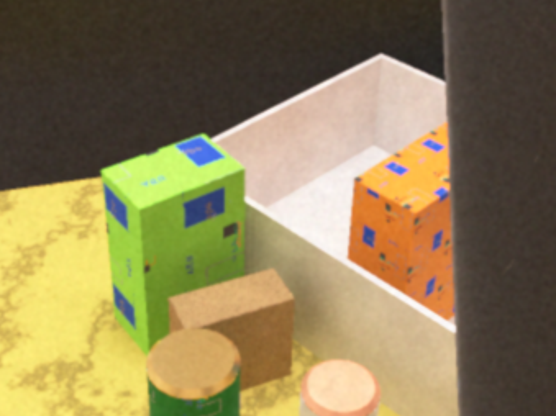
Q: Estimate depth: point (x=327, y=228). Measure in metres. Return JSON.
A: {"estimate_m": 0.985}
Q: If I'm looking through this camera, how far away is the box @ (x=245, y=321)? Measure in metres. Return JSON.
A: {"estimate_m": 0.763}
Q: Please tell me whether point (x=351, y=356) or the can @ (x=194, y=415) is farther from the camera. Return JSON.
A: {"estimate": "point (x=351, y=356)"}
Q: Depth to point (x=543, y=33), please. Measure in metres. Return JSON.
A: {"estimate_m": 0.232}
Q: Find the difference in distance from the camera, point (x=282, y=210) versus point (x=369, y=385). Measure in metres. Return JSON.
A: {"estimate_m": 0.367}
